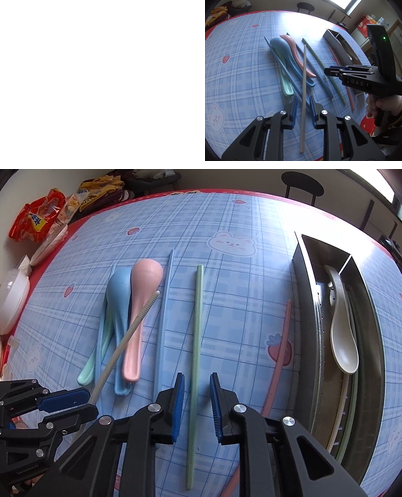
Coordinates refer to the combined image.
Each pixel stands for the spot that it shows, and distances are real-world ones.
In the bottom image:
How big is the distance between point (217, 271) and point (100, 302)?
0.502 ft

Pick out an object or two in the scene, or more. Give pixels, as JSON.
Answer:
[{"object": "round black stool", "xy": [302, 181]}, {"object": "pale wall", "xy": [223, 172]}]

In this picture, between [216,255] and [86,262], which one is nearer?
[216,255]

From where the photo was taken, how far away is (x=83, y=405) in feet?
0.332

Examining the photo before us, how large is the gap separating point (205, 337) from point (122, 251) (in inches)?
8.04

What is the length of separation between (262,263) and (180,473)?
23.6cm

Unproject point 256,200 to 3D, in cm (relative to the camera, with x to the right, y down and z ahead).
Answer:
(12.4, -29.0, 25.4)

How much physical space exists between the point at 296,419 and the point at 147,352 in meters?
0.145

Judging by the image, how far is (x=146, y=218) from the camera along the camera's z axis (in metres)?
0.259

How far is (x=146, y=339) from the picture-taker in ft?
0.497

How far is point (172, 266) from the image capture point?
0.184 meters

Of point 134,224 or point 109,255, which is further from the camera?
point 134,224

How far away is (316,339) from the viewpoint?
95mm

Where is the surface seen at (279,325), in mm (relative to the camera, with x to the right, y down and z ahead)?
(74, -7, 142)

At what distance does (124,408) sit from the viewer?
4.99 inches

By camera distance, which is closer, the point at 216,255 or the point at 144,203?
the point at 216,255

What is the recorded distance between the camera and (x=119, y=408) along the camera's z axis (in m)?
0.127

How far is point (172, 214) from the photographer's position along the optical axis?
25.0 cm
